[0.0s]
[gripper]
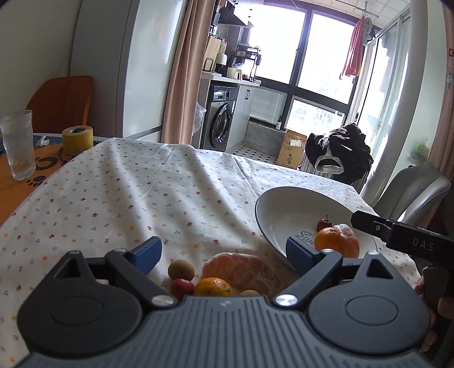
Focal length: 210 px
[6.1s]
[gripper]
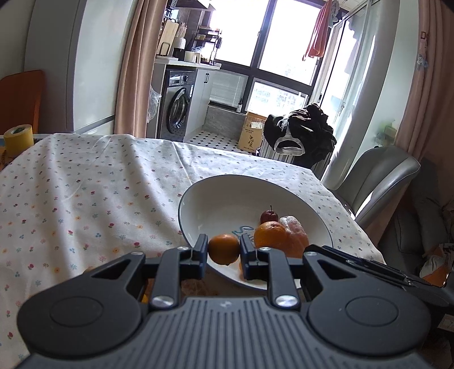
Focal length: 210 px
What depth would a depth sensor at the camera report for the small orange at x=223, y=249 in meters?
0.134 m.
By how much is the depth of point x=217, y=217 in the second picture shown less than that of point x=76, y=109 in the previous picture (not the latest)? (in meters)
0.478 m.
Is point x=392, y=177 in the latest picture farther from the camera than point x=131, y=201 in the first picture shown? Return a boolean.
True
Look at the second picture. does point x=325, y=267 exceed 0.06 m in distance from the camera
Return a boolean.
True
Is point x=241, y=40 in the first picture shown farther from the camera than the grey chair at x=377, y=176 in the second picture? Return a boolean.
True
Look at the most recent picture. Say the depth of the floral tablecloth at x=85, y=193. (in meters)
0.269 m.
